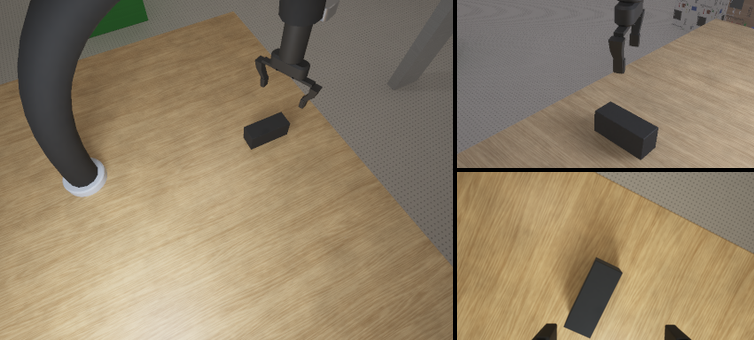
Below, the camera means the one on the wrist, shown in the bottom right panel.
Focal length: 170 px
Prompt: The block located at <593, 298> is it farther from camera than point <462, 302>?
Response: no

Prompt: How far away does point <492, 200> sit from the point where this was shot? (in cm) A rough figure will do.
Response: about 25 cm

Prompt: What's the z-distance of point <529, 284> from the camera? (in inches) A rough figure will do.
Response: about 11 in

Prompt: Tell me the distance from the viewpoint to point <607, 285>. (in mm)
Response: about 228 mm

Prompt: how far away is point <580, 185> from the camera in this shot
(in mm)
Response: about 257 mm

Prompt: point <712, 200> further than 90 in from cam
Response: no

